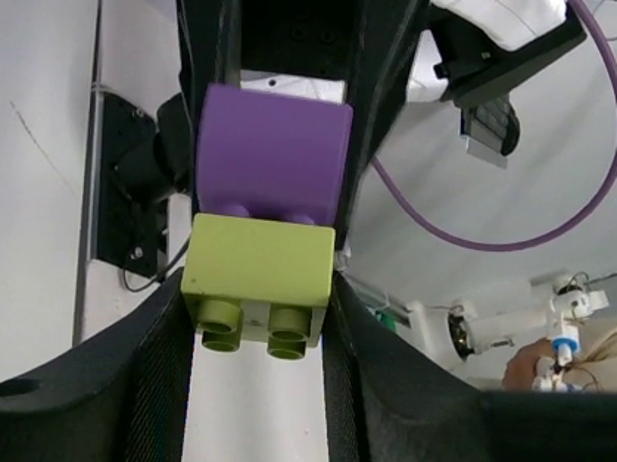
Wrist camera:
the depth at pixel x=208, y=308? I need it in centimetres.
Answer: The camera is 12.1cm from pixel x=208, y=308.
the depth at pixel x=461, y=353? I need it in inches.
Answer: I'd estimate 44.9in.
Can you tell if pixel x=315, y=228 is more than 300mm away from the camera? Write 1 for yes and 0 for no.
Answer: 0
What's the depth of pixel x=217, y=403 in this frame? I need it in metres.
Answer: 0.614m, roughly.
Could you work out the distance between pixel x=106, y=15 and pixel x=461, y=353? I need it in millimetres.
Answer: It comes to 873mm.
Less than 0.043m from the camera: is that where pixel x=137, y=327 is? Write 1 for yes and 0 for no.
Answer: 0
